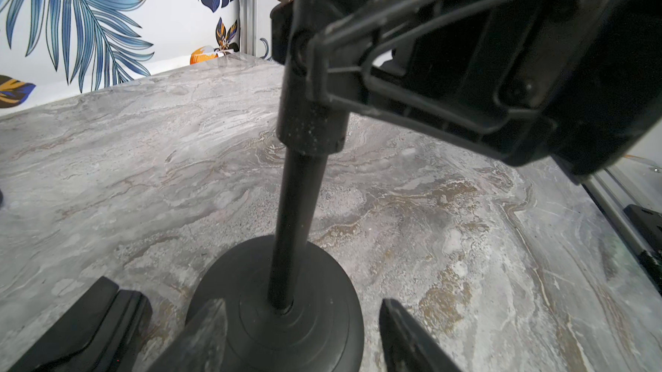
aim check on the upright black pole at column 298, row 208, tolerance 2 cm
Answer in JSON.
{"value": false}
How far away along the pointing direction is the upright black pole from the gripper fingertips (cm)? Answer in JSON.
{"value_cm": 2.0}
